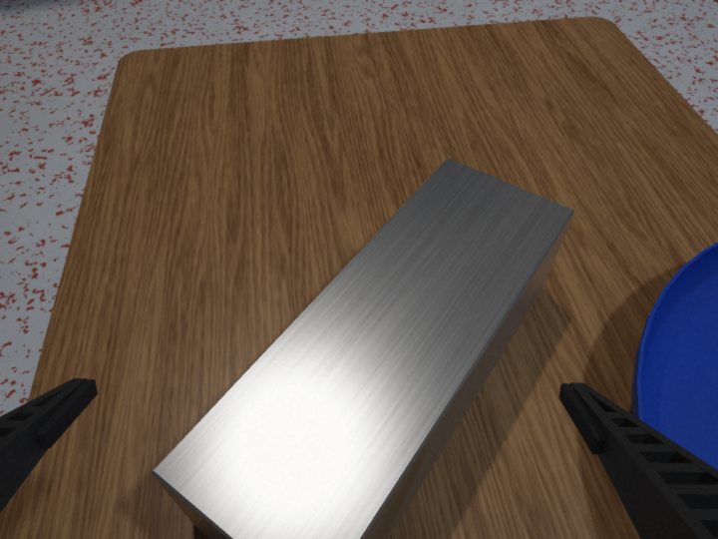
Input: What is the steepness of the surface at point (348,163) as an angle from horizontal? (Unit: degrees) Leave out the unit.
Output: 0
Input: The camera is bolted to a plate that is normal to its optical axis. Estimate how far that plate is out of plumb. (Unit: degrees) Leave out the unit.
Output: 50
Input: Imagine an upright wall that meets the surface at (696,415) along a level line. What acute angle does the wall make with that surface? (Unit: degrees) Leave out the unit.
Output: 90
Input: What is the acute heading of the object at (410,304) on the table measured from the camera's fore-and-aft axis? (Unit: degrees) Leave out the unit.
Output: 35
